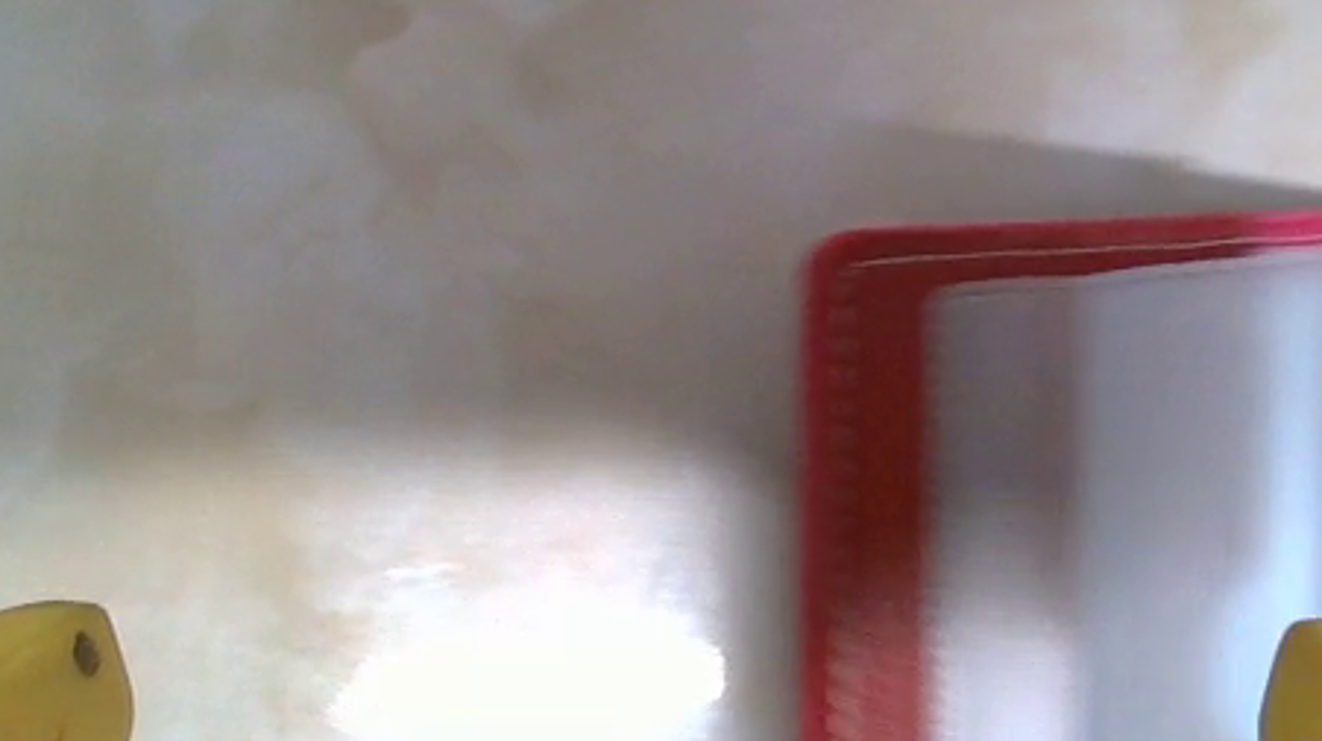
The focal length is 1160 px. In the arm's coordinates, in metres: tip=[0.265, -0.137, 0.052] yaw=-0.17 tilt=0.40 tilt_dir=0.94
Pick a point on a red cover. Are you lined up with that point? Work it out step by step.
Red cover: at (872, 276)
Where the gripper would land: (630, 507)
Gap right in the image ≈ 0.028 m
Gap up in the image ≈ 0.027 m
Image right, in the arm's axes = (cos(yaw), sin(yaw)) = (cos(-0.17), sin(-0.17)) = (0.986, -0.169)
Image up, in the arm's axes = (-sin(yaw), cos(yaw)) = (0.169, 0.986)
Move = gap right × image right + gap up × image up = 0.028 × (0.986, -0.169) + 0.027 × (0.169, 0.986) = (0.032, 0.022) m
Goal = tip + move = (0.265, -0.137) + (0.032, 0.022) = (0.297, -0.115) m
Distance to move = √(0.032² + 0.022²) = 0.039 m
Lined up (within 0.02 m)? 0.039 ≥ 0.02, so no
